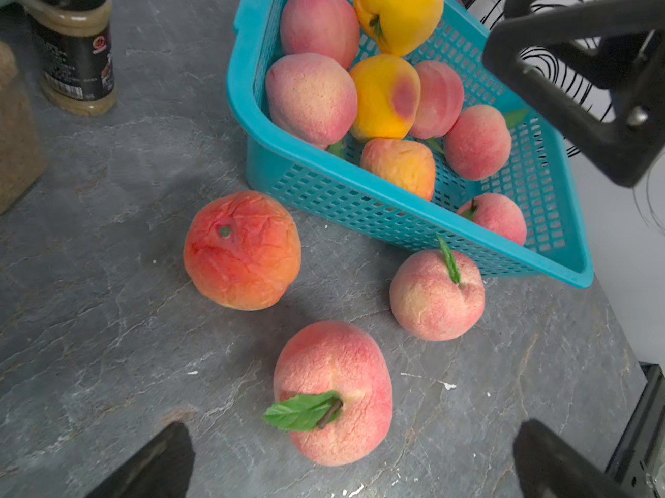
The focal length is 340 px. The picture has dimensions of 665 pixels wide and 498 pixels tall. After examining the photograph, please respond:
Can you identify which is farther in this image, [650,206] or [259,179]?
[650,206]

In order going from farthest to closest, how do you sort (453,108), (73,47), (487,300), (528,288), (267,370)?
(528,288)
(487,300)
(453,108)
(267,370)
(73,47)

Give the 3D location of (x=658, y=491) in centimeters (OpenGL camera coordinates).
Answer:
(42.3, -29.4, -42.2)

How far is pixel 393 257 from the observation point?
0.337 metres

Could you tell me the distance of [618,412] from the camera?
0.450 metres

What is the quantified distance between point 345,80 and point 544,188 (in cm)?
25.4

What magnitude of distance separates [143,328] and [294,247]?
4.06 inches

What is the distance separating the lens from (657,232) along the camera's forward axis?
517mm

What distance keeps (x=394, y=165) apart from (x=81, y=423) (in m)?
0.261

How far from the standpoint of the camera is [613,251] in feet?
1.864

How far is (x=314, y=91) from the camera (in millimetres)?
253

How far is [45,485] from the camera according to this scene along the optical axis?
0.177m

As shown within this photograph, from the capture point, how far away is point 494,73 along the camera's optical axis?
0.146 m

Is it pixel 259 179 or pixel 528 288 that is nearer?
pixel 259 179

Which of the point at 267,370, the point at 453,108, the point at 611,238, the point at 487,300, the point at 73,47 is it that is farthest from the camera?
the point at 611,238

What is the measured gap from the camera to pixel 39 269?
202 mm

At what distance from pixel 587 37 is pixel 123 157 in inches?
10.56

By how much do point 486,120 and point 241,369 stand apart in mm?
341

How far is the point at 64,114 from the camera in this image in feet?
0.764

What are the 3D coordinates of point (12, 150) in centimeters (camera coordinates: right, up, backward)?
(-15.6, 4.6, -17.6)

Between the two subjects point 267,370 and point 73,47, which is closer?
point 73,47

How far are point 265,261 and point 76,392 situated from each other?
11.9 cm

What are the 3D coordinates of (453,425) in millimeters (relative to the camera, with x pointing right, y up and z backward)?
(112, -151, -309)
